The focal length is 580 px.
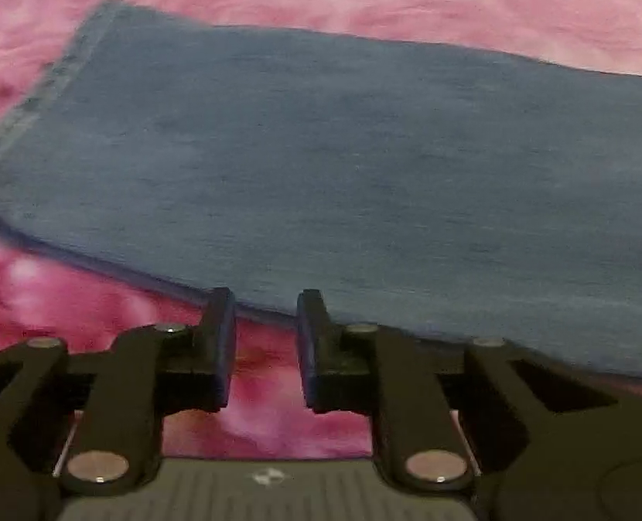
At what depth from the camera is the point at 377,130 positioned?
0.839 feet

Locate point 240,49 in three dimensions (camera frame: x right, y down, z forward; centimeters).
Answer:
(-4.0, -10.6, 27.8)

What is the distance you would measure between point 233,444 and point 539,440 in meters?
0.147

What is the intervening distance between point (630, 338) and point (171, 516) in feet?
0.651

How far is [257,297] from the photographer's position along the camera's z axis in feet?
0.685

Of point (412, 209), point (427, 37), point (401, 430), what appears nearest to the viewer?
point (401, 430)

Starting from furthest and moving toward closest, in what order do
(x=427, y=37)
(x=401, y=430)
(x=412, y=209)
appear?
(x=427, y=37), (x=412, y=209), (x=401, y=430)

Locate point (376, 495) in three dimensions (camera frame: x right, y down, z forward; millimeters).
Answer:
(6, 26, 61)

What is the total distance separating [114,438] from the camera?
0.067m

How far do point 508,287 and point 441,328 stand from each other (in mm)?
35

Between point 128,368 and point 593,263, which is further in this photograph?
point 593,263

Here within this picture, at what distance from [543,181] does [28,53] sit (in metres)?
0.288

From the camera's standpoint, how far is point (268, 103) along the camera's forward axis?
26.0 centimetres

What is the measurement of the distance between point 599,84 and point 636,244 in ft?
0.353

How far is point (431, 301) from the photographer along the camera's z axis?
0.700 ft

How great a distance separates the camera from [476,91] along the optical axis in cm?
27.5

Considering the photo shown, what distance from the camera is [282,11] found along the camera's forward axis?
0.333 metres

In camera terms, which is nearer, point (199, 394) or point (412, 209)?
point (199, 394)

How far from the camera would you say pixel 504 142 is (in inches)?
10.17

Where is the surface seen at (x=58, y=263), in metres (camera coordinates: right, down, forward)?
(-0.104, 0.003, 0.215)

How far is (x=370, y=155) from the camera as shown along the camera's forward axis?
9.75 inches

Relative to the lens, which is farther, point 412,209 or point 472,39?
point 472,39
